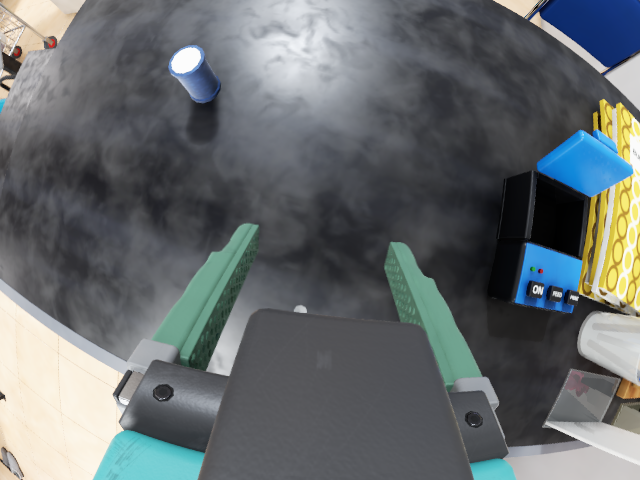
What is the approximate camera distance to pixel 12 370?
3.448 feet

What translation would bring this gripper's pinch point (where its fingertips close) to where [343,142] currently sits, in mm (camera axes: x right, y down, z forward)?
(18, -88, 82)

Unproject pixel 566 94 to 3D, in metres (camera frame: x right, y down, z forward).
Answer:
(0.310, -0.183, 0.258)

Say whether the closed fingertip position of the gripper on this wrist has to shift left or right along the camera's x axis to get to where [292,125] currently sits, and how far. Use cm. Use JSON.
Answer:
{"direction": "left", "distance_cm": 2.6}

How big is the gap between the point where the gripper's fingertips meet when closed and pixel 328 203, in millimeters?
89

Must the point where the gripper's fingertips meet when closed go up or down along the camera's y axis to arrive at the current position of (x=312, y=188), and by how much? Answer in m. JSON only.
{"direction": "up", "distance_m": 0.047}

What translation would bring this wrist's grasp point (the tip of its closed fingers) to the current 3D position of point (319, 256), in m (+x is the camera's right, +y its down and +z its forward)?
(-0.002, 0.010, 0.081)

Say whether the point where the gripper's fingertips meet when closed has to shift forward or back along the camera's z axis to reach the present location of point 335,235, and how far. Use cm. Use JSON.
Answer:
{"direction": "forward", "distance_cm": 8.2}

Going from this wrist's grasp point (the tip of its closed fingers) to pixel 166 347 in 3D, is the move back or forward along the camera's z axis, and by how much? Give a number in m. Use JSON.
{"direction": "back", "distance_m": 0.097}

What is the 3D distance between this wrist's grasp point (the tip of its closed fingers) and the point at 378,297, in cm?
10.5

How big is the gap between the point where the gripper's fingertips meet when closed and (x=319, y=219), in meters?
0.08

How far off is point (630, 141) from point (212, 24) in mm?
509

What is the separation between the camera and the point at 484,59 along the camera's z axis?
255mm

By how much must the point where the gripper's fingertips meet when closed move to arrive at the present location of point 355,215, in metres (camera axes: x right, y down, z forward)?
(0.028, -0.024, 0.082)

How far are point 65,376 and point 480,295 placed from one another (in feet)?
5.97

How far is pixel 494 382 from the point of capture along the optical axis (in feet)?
0.83

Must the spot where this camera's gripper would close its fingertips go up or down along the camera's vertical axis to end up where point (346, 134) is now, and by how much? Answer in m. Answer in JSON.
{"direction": "up", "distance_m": 0.095}

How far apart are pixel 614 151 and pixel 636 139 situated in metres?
0.19

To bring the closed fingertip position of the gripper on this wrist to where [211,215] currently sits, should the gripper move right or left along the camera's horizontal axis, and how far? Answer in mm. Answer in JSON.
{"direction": "left", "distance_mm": 95}

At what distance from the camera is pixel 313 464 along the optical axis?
2.6 cm
